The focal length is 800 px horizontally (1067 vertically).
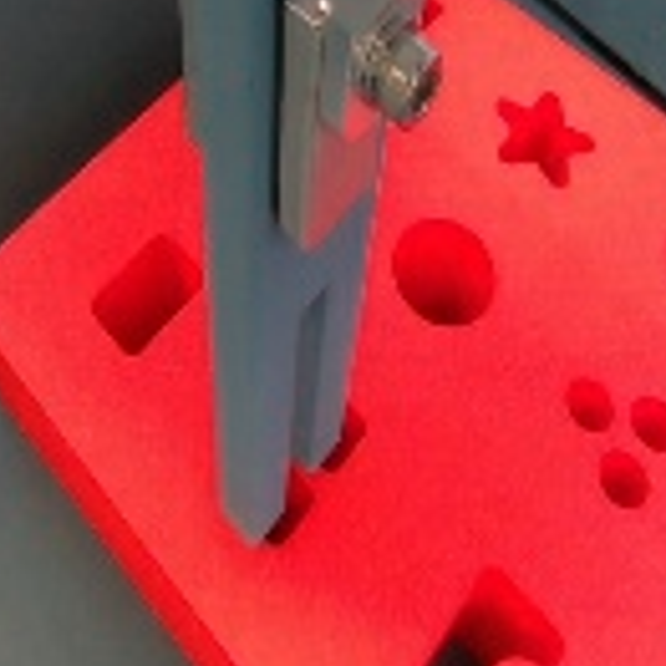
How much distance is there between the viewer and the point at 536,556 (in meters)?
0.237

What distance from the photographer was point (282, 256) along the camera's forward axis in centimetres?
16.0

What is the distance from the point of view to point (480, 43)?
0.330m

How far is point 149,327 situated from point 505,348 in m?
0.128

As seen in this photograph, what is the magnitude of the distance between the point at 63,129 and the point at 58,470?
0.349ft

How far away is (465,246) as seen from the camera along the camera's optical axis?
0.291 metres

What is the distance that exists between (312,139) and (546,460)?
0.148 m

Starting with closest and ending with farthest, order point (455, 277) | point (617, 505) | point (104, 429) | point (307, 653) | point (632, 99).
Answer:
1. point (307, 653)
2. point (104, 429)
3. point (617, 505)
4. point (455, 277)
5. point (632, 99)

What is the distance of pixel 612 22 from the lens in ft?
1.325

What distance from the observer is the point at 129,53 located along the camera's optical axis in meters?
0.319

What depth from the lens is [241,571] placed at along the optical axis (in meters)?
0.225

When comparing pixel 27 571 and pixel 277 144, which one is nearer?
pixel 277 144

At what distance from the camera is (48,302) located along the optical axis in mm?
256

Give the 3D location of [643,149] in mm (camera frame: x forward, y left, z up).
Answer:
(312, -116, 52)

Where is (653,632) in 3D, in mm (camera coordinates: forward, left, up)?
(232, -88, -62)

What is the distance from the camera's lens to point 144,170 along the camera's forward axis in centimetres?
28.4

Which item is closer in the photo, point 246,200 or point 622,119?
point 246,200

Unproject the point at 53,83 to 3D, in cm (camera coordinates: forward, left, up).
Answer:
(29.8, 10.9, 7.3)

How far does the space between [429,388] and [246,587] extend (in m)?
0.076

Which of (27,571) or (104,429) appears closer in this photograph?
(104,429)

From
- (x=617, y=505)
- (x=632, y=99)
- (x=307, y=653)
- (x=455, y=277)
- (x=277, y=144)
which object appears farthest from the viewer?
(x=632, y=99)

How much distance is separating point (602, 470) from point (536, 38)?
0.145 m

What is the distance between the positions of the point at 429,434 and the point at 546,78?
5.33 inches
